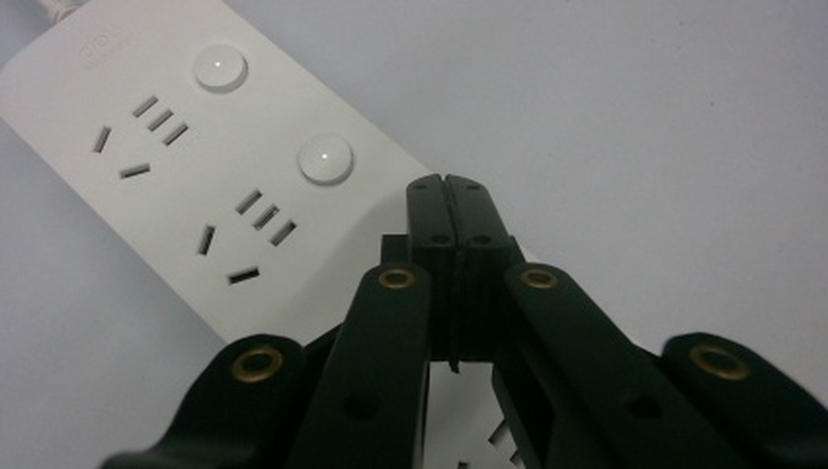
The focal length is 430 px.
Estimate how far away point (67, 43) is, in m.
0.121
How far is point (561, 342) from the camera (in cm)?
5.7
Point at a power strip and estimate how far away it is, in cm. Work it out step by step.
Location: (229, 165)
Edge pixels: (130, 243), (288, 56)
Span in pixels = √((288 - 130)² + (243 - 56)²) = 245 px
Physical span ≈ 6.7 cm
Distance = focal length · physical span / span in pixels = 430 · 6.7 / 245 = 11.8 cm
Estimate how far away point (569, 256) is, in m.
0.142
